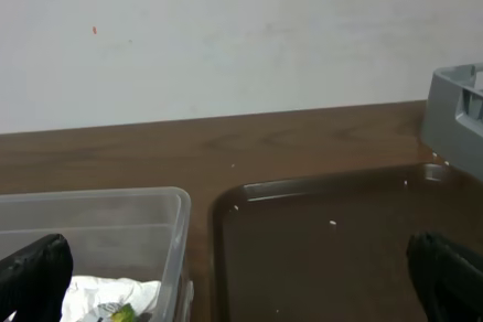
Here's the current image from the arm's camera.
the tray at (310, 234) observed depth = 36 centimetres
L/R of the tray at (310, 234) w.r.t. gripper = right
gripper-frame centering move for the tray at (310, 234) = right 7 centimetres; down 18 centimetres
